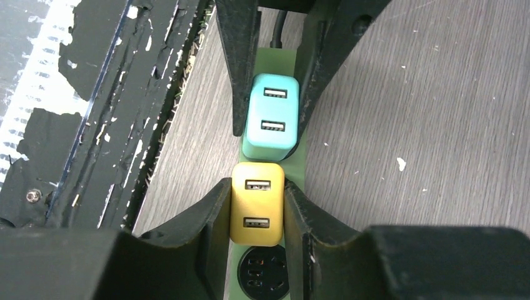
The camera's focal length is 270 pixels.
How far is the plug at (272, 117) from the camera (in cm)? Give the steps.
True size ≈ 2.5 cm
Opposite edges: (248, 114), (297, 121)
Size in pixels = √((297 - 248)² + (121 - 114)²) = 49 px
Depth = focal length × true size / size in pixels = 270 × 2.5 / 49 = 13.8 cm
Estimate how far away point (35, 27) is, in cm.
23.4
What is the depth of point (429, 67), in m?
0.227
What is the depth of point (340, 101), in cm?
22.5
